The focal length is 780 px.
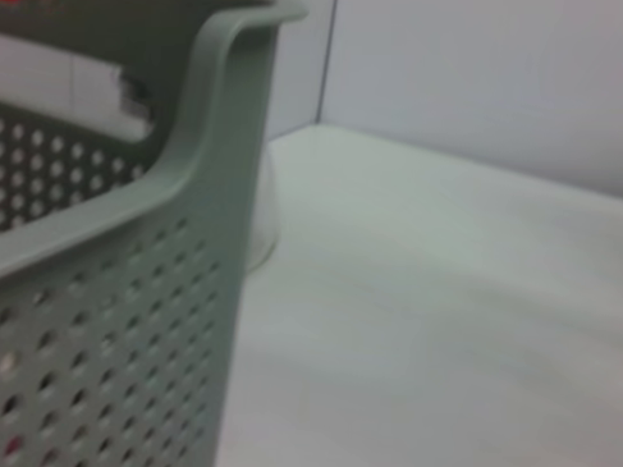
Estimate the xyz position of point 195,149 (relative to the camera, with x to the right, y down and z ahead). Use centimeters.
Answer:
(-2.7, -2.0, 18.2)

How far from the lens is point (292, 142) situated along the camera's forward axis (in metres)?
0.772

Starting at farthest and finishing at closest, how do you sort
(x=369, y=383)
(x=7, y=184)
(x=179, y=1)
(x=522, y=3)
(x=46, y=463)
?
(x=522, y=3), (x=369, y=383), (x=7, y=184), (x=179, y=1), (x=46, y=463)

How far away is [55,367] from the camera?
165 mm

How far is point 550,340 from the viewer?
461mm

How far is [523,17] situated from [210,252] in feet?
2.025

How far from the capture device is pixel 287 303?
461 mm

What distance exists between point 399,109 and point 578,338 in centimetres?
41.3

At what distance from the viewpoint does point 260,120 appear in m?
0.228

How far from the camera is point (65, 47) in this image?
29.7cm

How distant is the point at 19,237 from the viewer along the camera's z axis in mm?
141

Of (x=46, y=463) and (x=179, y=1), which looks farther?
(x=179, y=1)

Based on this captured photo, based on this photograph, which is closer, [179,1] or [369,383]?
[179,1]

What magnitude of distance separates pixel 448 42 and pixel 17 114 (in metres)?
0.554

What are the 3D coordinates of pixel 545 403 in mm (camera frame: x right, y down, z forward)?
(119, 87, 399)

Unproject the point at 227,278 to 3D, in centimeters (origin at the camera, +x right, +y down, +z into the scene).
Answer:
(-2.6, 1.4, 23.7)

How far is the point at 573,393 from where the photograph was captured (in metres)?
0.412

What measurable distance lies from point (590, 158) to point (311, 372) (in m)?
0.486

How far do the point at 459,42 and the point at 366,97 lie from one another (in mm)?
113

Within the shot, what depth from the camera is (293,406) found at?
0.369m

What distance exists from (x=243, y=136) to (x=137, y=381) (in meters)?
0.073

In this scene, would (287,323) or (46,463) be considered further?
(287,323)

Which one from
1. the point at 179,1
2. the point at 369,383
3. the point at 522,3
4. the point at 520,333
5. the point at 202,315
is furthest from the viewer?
the point at 522,3
